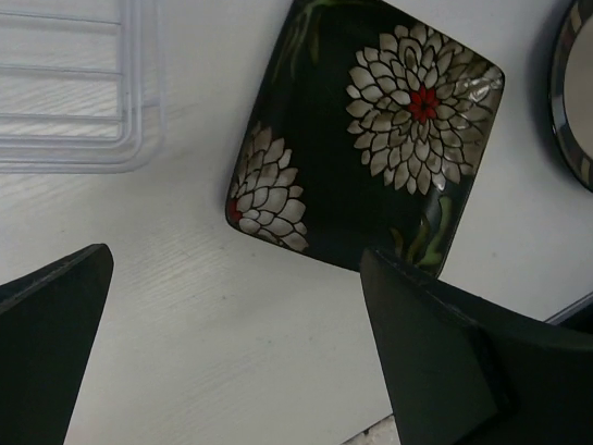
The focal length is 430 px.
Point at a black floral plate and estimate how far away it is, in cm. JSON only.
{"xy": [375, 109], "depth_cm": 32.6}
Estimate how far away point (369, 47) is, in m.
0.316
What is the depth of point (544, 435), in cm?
6.2
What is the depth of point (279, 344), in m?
0.343
